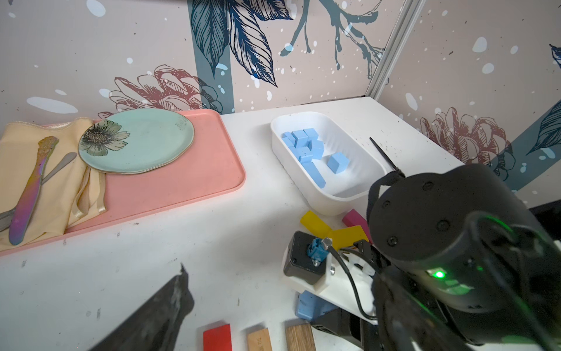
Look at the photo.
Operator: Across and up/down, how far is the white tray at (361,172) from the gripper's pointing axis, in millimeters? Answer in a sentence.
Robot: To center the white tray at (361,172) on the tool axis, the gripper moves 180 mm to the right and 109 mm down.
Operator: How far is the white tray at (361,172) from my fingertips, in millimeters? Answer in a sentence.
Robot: Right now, the white tray at (361,172) is 384 mm from the gripper tips.
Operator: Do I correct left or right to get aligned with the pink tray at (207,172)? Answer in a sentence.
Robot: With respect to the fingers, the pink tray at (207,172) is located on the left.
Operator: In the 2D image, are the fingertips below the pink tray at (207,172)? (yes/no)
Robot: Yes.
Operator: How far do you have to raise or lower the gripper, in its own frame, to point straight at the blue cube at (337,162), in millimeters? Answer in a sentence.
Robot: The up/down move of the end effector in its own frame that lines it up with the blue cube at (337,162) is 90 mm down.
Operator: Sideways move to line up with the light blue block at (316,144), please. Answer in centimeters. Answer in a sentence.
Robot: Laterally, the light blue block at (316,144) lies away from the gripper tips by 8.7 cm to the right.
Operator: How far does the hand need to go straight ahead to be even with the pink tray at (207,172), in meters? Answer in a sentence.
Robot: The axial distance from the jaws to the pink tray at (207,172) is 0.284 m.
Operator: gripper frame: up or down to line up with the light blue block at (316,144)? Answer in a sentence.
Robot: In the tool frame, the vertical direction toward the light blue block at (316,144) is down.
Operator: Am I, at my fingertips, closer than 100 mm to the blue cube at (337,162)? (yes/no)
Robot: no
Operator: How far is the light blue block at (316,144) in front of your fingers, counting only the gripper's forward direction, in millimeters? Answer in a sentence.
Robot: The light blue block at (316,144) lies ahead of the gripper tips, along the gripper axis, by 374 mm.
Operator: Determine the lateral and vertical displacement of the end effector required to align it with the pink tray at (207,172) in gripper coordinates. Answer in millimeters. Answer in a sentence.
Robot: In the gripper's frame, pointing the fingers straight at the pink tray at (207,172) calls for a shift of 141 mm to the left and 89 mm down.
